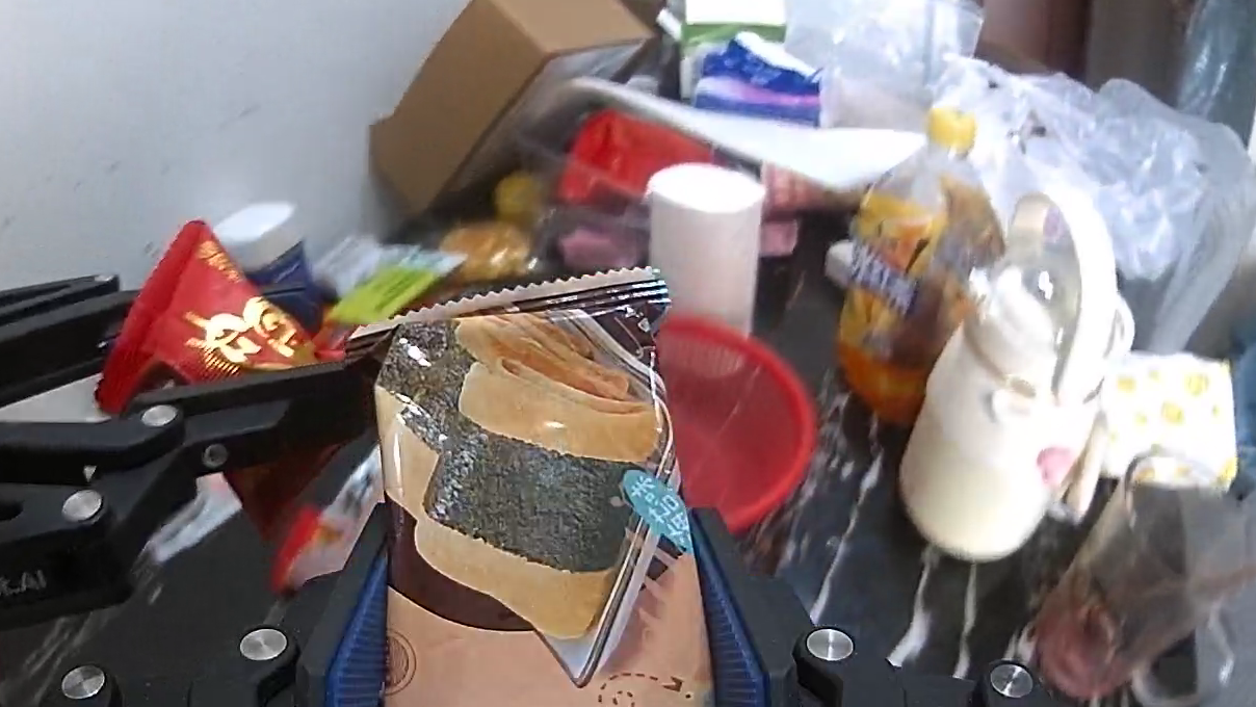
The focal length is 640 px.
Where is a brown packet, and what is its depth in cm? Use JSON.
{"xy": [546, 616], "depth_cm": 9.2}
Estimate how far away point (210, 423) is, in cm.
10.7
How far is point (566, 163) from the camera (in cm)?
54.5
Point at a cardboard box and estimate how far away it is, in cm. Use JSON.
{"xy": [540, 24], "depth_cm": 49.7}
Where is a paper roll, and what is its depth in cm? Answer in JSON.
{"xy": [707, 212], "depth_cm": 36.8}
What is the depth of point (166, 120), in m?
0.420
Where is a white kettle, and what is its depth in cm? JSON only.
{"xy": [1002, 428], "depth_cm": 23.6}
